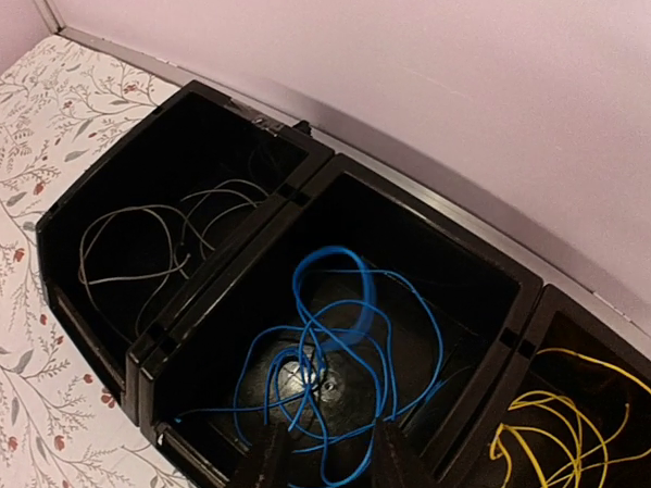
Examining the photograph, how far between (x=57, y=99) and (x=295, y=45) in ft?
1.098

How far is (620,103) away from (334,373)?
8.35 inches

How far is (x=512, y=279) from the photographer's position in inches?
5.89

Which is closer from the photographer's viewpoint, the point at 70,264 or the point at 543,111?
the point at 543,111

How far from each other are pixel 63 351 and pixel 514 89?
341 mm

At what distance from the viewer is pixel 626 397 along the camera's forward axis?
0.478 feet

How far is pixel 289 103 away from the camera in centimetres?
31.7

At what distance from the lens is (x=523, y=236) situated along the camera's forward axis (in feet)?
0.835

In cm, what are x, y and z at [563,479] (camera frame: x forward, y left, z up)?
(16.3, -14.7, -14.5)

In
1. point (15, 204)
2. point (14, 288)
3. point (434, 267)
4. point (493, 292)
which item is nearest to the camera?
point (493, 292)

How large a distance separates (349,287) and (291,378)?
66mm

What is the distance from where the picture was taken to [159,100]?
0.330 meters

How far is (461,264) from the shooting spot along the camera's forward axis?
16.9cm

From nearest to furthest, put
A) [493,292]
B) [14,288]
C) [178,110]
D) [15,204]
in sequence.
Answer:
[493,292], [178,110], [14,288], [15,204]

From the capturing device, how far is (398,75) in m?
0.219

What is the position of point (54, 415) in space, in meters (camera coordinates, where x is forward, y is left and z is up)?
(0.195, 0.193, -0.122)

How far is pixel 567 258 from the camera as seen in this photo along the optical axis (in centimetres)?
23.5

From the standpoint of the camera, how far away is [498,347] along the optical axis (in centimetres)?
13.5

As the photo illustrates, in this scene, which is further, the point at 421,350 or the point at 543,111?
the point at 421,350

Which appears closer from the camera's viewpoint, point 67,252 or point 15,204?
point 67,252

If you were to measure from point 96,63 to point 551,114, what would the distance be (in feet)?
1.659

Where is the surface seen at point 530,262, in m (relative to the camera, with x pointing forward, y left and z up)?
(0.251, -0.155, -0.014)

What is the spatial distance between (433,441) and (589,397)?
126 millimetres
